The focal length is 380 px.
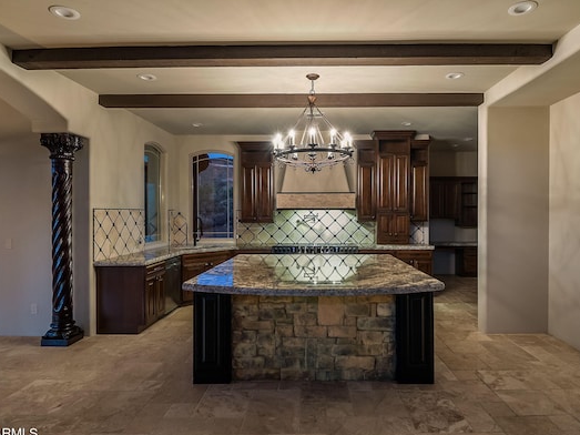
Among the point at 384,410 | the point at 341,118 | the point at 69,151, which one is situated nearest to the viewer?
the point at 384,410

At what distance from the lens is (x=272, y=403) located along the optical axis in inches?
108

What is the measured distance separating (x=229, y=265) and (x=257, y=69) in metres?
1.87

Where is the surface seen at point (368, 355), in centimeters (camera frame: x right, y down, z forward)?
(65, 113, 305)

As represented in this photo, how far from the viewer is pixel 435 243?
7722mm

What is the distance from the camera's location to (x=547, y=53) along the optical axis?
9.48 feet

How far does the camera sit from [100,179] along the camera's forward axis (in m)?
4.44

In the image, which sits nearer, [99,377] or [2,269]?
[99,377]

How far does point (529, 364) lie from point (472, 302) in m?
2.41

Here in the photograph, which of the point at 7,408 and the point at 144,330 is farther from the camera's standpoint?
the point at 144,330

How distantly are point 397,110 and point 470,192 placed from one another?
391 cm

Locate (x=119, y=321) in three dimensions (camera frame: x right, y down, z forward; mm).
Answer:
(-1933, 1180, 4408)

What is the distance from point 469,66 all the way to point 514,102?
998 millimetres

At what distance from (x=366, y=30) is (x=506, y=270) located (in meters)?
3.08

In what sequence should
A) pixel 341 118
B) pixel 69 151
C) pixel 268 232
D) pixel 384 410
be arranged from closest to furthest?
pixel 384 410 → pixel 69 151 → pixel 341 118 → pixel 268 232

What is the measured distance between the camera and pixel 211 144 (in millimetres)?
6471

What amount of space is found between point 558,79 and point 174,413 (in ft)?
13.6

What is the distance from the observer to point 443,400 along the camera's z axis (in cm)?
271

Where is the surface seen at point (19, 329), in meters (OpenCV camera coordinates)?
(-3.06, 1.27, 4.47)

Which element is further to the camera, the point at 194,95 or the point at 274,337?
the point at 194,95

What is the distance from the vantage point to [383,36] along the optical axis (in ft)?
9.34

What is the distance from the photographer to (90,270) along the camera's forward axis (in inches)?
169

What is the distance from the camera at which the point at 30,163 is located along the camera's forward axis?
175 inches
